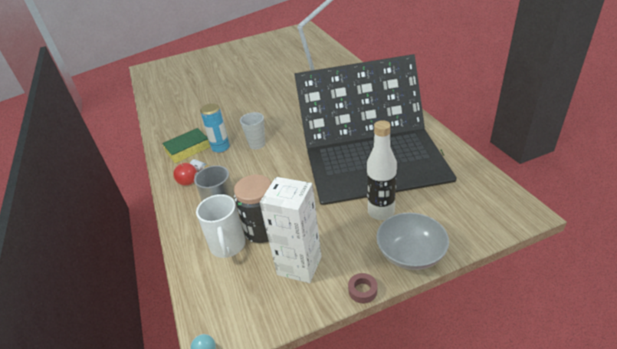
Which is the more faraway one, the can at pixel (214,127) or the bottle at pixel (382,175)?
Answer:
The can.
Guess how far the point at (447,284) is from the lens. Report lengths in inches.
Answer:
Approx. 63.4 inches.
Where along the depth axis is the box at pixel (292,228), counting from the camera in inches?
Answer:
Approx. 29.3 inches.
Which object, the point at (195,159) or the point at (589,155), has more distance to the camera?
Answer:
The point at (589,155).
What's the z-distance of the laptop at pixel (349,126) from the camera in inches?
Answer:
Approx. 45.8 inches.
Tell which is farther away: the point at (247,178) or the point at (242,123).
Answer:
The point at (242,123).
